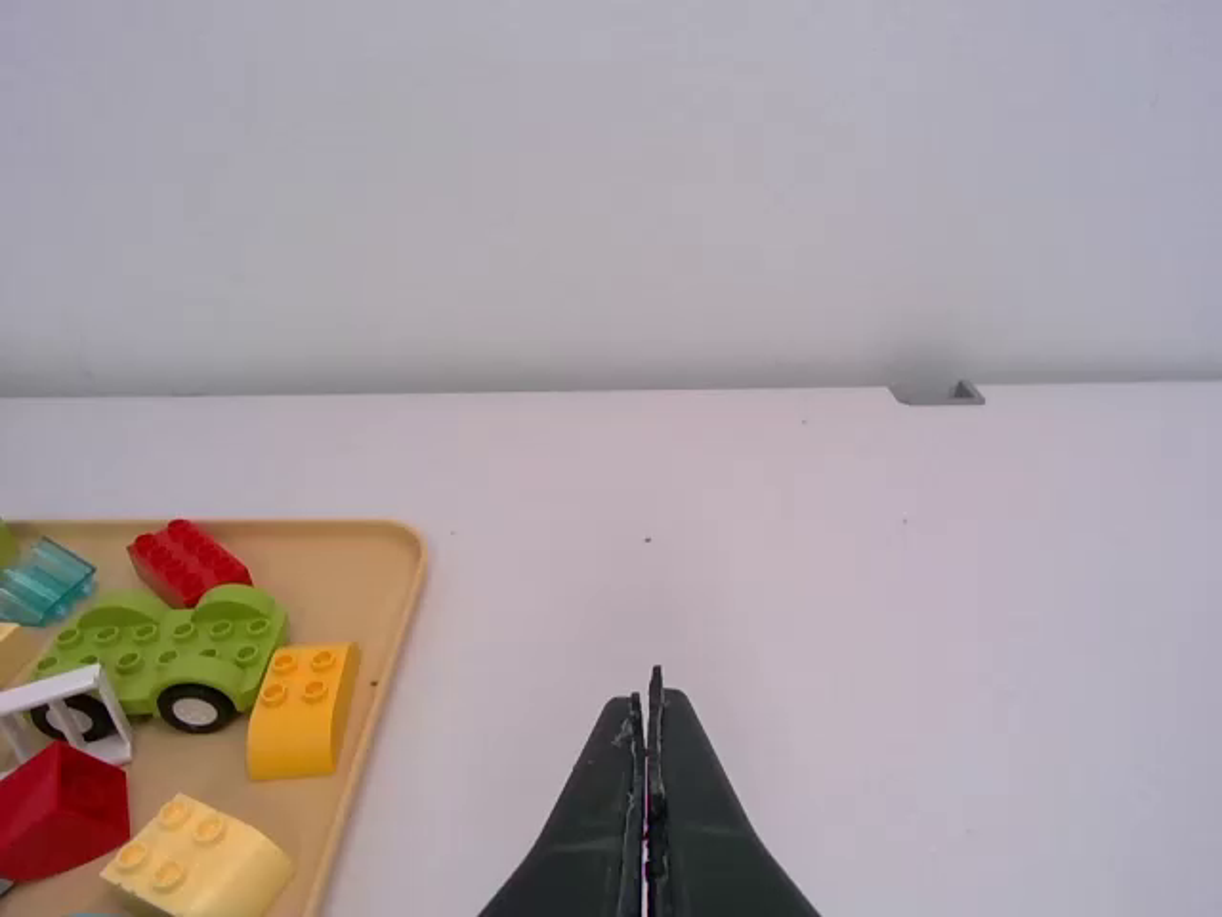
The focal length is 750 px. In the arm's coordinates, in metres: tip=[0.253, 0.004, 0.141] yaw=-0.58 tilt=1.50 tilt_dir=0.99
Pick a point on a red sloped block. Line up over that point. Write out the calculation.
Red sloped block: at (60, 814)
Where the gripper would land: below the picture
Gap right in the picture ~ -0.190 m
Gap up in the picture ~ 0.089 m
Picture right, in the arm's axes = (cos(yaw), sin(yaw)) = (cos(-0.58), sin(-0.58)) = (0.836, -0.548)
Picture up, in the arm's axes = (-sin(yaw), cos(yaw)) = (0.548, 0.836)
Move = gap right * picture right + gap up * picture up = -0.190 * (0.836, -0.548) + 0.089 * (0.548, 0.836) = (-0.110, 0.179) m
New position = tip + move = (0.253, 0.004) + (-0.110, 0.179) = (0.143, 0.183) m
Distance to move = sqrt((-0.110)**2 + 0.179**2) = 0.210 m
Lined up already (within 0.02 m)? 0.210 >= 0.02, so no
